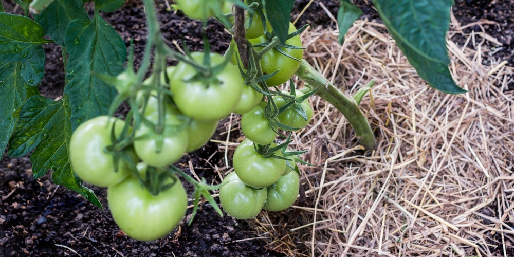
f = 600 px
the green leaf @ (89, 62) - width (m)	0.056
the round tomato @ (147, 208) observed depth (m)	0.503
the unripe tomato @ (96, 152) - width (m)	0.056
